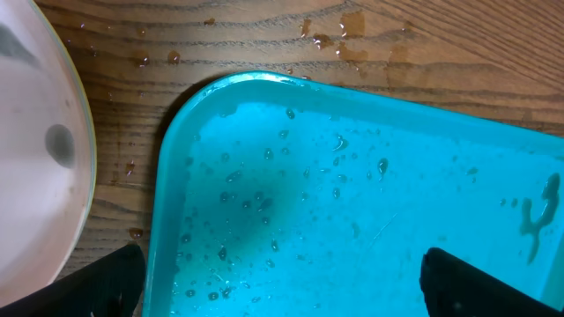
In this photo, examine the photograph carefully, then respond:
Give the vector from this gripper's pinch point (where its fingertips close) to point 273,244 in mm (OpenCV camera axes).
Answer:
(-5, 18, 80)

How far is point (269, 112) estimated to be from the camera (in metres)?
0.156

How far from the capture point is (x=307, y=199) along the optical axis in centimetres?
17.7

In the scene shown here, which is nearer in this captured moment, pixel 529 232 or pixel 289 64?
pixel 289 64

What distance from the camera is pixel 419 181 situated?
0.209m

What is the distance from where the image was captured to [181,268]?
158 millimetres

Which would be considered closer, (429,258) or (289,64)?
(429,258)

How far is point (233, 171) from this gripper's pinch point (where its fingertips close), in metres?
0.072

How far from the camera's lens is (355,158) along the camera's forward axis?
0.602ft

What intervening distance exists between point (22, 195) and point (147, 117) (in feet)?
0.198

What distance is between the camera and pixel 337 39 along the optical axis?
164mm

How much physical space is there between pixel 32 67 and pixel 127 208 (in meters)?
0.071

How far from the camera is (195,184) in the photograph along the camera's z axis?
0.151 metres

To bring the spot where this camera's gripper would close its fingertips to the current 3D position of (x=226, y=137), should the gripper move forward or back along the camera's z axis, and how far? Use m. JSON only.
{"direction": "forward", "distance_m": 0.056}

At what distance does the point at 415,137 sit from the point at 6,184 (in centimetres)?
22.4

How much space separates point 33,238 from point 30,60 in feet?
0.248

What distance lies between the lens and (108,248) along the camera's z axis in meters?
0.144

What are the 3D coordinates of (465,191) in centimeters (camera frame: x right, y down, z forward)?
(14.7, 2.6, 23.0)

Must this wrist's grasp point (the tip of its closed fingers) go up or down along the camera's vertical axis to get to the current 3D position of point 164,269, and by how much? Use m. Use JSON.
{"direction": "down", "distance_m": 0.025}

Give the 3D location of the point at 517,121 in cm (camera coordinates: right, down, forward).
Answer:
(19.8, -3.2, 23.9)

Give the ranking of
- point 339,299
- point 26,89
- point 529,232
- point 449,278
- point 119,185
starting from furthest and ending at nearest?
1. point 529,232
2. point 339,299
3. point 119,185
4. point 26,89
5. point 449,278

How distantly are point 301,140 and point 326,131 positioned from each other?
1.7 centimetres

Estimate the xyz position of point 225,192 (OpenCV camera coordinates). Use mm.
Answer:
(-32, 18, 157)

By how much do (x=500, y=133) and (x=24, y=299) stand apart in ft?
0.909

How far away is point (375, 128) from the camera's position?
0.604ft

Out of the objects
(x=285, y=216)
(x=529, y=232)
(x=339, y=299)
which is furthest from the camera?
(x=529, y=232)

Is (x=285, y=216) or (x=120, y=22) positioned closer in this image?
(x=120, y=22)
